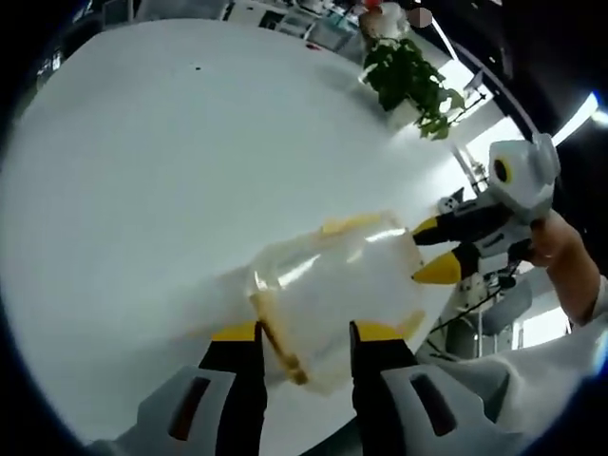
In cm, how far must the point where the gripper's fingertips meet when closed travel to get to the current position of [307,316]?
5.9

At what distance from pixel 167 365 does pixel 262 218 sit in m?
0.17

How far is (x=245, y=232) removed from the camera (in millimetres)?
191

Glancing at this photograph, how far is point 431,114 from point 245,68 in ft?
1.83

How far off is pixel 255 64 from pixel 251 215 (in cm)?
39.7

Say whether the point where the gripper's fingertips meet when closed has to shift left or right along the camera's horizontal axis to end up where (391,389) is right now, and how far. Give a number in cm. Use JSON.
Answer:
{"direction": "right", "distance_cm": 2.9}

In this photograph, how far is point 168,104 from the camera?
19.1cm

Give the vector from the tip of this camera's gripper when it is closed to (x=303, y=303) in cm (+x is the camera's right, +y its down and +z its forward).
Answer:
(-0.3, 1.8, 5.3)

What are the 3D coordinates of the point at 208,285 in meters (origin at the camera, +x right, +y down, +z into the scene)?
(-0.087, 0.049, 0.153)

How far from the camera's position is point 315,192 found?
26.0 cm

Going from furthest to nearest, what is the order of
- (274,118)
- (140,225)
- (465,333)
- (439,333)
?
1. (439,333)
2. (465,333)
3. (274,118)
4. (140,225)

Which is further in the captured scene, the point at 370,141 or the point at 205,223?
the point at 370,141

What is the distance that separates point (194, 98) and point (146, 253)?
23.5cm

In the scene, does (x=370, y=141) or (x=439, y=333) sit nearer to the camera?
(x=370, y=141)

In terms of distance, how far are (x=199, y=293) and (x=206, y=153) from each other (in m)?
0.15

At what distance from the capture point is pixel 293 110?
0.32m

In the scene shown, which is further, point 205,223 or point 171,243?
point 205,223

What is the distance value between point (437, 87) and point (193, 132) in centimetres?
64.4

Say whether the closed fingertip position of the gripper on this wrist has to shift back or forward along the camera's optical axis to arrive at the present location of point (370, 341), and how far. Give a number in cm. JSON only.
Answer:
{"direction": "back", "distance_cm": 4.3}

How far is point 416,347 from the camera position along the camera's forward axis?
24.9 centimetres

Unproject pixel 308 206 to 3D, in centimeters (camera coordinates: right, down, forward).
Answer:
(-0.1, -2.7, 24.4)

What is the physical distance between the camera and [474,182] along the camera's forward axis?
227.1 cm

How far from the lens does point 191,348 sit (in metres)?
0.12

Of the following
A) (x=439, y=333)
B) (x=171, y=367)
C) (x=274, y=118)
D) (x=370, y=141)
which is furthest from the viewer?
(x=439, y=333)

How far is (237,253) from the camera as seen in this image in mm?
179

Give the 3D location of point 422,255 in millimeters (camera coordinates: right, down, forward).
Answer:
(218, 50, 344)

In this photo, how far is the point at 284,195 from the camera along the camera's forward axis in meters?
0.23
